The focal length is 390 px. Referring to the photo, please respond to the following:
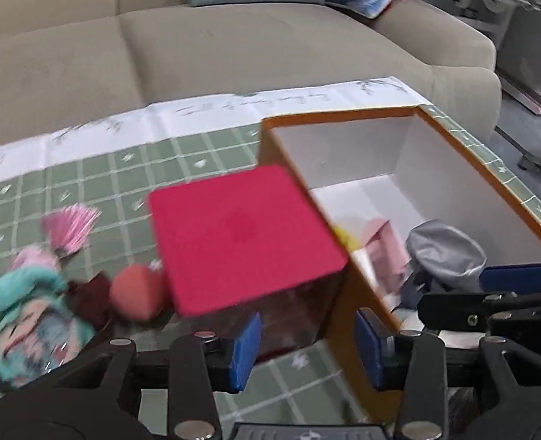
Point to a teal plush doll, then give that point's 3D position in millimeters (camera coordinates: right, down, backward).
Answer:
(28, 320), at (-220, 88, -291)

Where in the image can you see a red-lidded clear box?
(240, 237)

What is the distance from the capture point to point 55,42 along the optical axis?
2.589 ft

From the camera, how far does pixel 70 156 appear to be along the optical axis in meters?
0.494

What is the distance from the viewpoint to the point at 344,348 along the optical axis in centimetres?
30.7

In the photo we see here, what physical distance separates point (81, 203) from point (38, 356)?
211 mm

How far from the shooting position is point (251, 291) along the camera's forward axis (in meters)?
0.237

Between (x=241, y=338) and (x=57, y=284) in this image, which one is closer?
(x=241, y=338)

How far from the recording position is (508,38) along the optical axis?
1.782m

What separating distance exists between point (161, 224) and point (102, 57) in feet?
2.129

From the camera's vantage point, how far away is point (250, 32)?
837 mm

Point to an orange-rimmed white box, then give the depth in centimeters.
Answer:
(480,169), 37.1 centimeters

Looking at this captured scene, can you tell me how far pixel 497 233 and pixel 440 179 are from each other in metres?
0.101

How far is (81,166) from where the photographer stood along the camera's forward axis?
48.2 centimetres

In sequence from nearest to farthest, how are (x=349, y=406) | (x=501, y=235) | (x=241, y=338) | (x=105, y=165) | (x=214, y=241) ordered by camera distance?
(x=241, y=338) < (x=214, y=241) < (x=349, y=406) < (x=501, y=235) < (x=105, y=165)

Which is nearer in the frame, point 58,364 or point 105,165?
point 58,364

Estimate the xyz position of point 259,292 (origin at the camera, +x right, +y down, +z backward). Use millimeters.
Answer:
(-7, 45, -237)

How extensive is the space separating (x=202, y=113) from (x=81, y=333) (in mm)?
400

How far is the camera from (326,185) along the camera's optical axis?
0.481 meters

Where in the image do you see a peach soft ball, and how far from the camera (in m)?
(138,291), 0.308 m

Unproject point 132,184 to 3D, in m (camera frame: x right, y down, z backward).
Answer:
(-0.173, -0.044, -0.463)

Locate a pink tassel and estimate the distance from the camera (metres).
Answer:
[67,230], 0.397 metres
